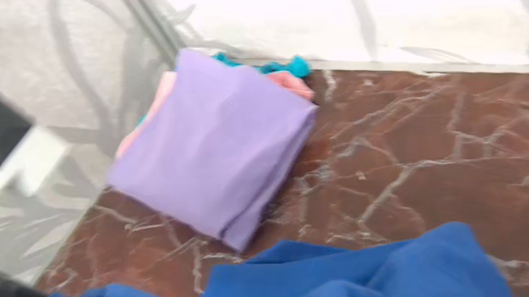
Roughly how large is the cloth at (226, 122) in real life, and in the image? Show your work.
Physical span ≈ 19.3 cm
Edge pixels: (173, 217), (256, 70)
Apparent span = sqrt((256 - 173)^2 + (217 - 70)^2) = 169 px
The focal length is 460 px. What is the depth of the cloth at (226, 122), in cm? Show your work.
Depth = focal length * physical span / apparent span = 460 * 19.3 / 169 = 52.5 cm
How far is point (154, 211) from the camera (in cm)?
62.0
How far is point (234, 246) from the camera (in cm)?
50.7
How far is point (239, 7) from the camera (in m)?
0.709
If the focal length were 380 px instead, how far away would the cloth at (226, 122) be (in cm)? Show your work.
Depth = focal length * physical span / apparent span = 380 * 19.3 / 169 = 43.4 cm
